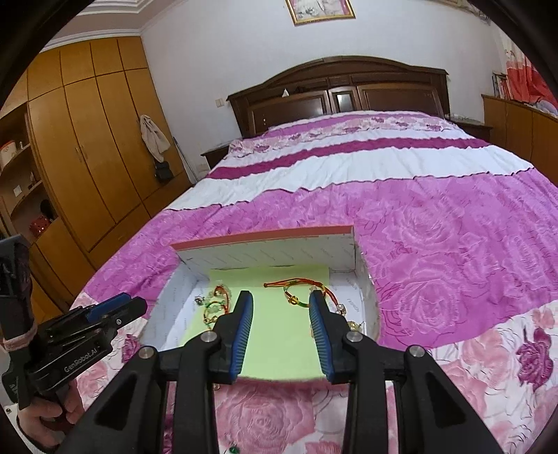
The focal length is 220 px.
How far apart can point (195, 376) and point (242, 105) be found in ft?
7.022

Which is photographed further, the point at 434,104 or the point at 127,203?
the point at 127,203

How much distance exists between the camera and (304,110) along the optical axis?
1551 millimetres

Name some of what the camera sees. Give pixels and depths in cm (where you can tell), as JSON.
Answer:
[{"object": "green paper", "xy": [279, 335], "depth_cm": 23.4}, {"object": "beaded bracelet", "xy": [216, 304]}, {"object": "wooden wardrobe", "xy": [91, 147]}]

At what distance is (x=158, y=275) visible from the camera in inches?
15.28

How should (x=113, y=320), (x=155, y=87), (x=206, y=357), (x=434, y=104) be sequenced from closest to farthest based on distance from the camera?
1. (x=206, y=357)
2. (x=113, y=320)
3. (x=434, y=104)
4. (x=155, y=87)

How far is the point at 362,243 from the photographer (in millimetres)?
311

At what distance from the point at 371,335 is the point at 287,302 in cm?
11.9

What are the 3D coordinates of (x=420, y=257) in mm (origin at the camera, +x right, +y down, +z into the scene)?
(193, 21, 249)

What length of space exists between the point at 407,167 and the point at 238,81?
1.852 meters

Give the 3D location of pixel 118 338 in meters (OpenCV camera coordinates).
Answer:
(-0.285, 0.170, 0.270)

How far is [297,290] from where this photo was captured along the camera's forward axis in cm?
28.0

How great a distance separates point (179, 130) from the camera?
6.562 ft

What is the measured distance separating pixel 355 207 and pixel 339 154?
1.338 feet

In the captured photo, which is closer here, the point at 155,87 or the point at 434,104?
the point at 434,104

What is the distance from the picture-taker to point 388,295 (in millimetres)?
229

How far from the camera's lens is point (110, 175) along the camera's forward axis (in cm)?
138.6

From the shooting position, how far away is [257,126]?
1.715 meters
